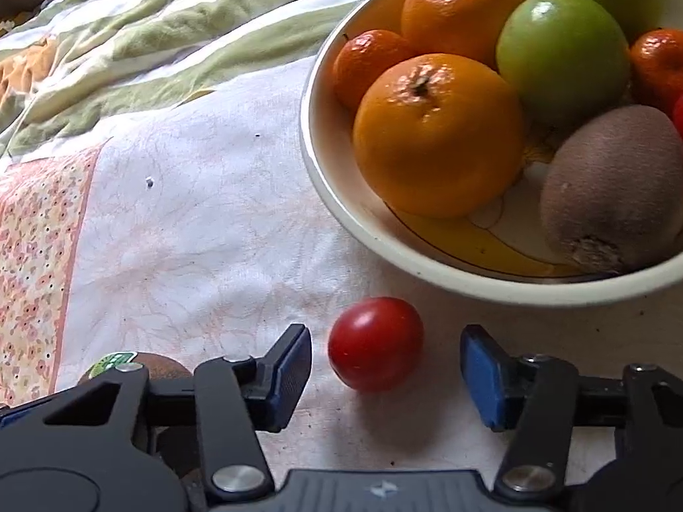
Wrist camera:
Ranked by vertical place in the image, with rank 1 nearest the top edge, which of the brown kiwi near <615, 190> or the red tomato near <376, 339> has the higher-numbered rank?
the red tomato

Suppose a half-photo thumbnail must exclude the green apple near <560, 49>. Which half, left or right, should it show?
left

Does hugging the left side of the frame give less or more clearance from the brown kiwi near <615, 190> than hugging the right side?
more

